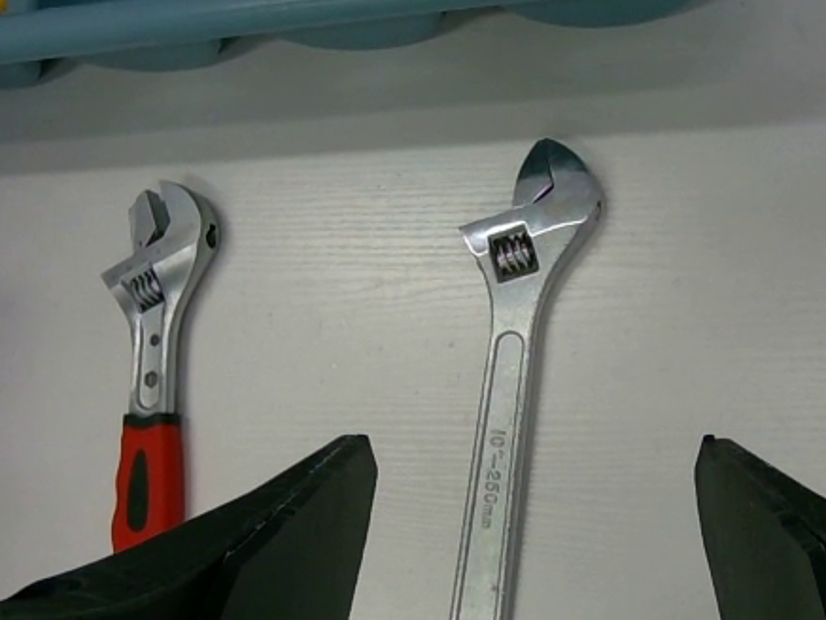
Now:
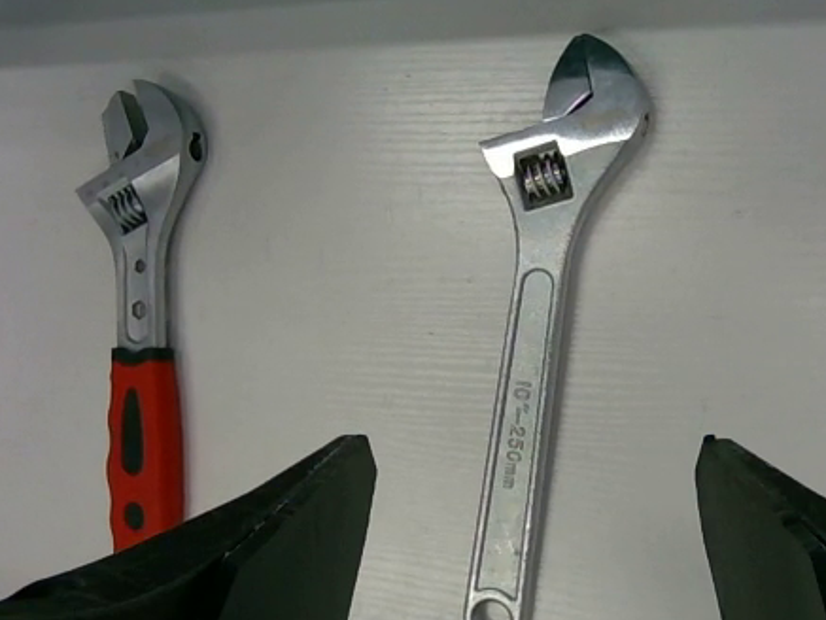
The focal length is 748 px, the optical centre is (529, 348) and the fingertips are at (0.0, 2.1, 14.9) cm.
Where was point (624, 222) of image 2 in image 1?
[583, 291]
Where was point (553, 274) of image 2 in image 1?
[523, 336]
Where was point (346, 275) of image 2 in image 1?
[341, 343]
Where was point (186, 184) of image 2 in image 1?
[200, 268]
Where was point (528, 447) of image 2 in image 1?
[503, 489]
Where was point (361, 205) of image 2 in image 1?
[356, 283]
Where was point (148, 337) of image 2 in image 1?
[158, 403]
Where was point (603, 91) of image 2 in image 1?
[563, 184]
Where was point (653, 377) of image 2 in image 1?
[612, 423]
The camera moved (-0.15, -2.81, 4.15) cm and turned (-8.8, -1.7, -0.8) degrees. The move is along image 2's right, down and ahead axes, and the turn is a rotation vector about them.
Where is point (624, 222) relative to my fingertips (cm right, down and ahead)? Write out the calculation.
Match in image 1: (583, 291)
Lens distortion: small
With the camera's turn undone = (583, 291) rotated by (8.8, 1.7, 0.8) degrees = (609, 174)
Disparity in y = 174 - 222 = -48 px
Pixels from centre = 174 - 348 = -174 px
Depth = (focal length * move down - pixels from centre * move ahead) / disparity = (748 * (-2.81) - (-174) * 4.15) / (-48) = (-2101.88 - (-722.1)) / (-48) = -1379.78 / (-48) = 28.7 cm
Right of the camera = (x - centre x) * depth / focal length = (624 - 529) * 28.7 / 748 = 3.6 cm
Down from the camera = (y - centre y) * depth / focal length = (222 - 348) * 28.7 / 748 = -4.8 cm
Offset = (right, down, depth) - fingertips = (3.6, -4.8, 28.7) - (0.0, 2.1, 14.9) = (3.6, -6.9, 13.8) cm
Between the fingers? no
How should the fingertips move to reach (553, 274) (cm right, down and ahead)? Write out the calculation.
Match in image 1: (523, 336)
Lens distortion: small
With the camera's turn undone = (523, 336) rotated by (8.8, 1.7, 0.8) degrees = (546, 220)
Disparity in y = 220 - 274 = -54 px
Pixels from centre = 220 - 348 = -128 px
Depth = (focal length * move down - pixels from centre * move ahead) / disparity = (748 * (-2.81) - (-128) * 4.15) / (-54) = (-2101.88 - (-531.2)) / (-54) = -1570.68 / (-54) = 29.1 cm
Right of the camera = (x - centre x) * depth / focal length = (553 - 529) * 29.1 / 748 = 0.9 cm
Down from the camera = (y - centre y) * depth / focal length = (274 - 348) * 29.1 / 748 = -2.9 cm
Offset = (right, down, depth) - fingertips = (0.9, -2.9, 29.1) - (0.0, 2.1, 14.9) = (0.9, -5.0, 14.2) cm
Between the fingers? no
